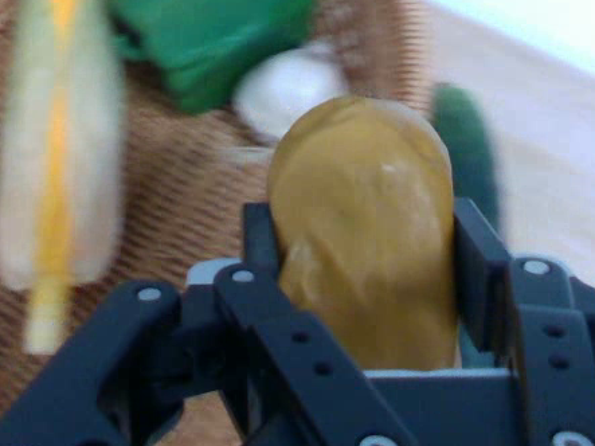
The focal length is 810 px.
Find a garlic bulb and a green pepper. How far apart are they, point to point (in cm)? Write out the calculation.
Garlic bulb: pixel (296, 79), depth: about 34.3 cm
Green pepper: pixel (215, 2), depth: about 34.2 cm
Offset in the image plane: about 4.7 cm
Depth offset = 34.3 - 34.2 = 0.1 cm
Total distance = sqrt(offset in the image plane^2 + depth offset^2) = sqrt(4.7^2 + 0.1^2) = 4.7 cm
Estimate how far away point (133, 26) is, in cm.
34.5
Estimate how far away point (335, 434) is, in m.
0.09
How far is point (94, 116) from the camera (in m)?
0.34
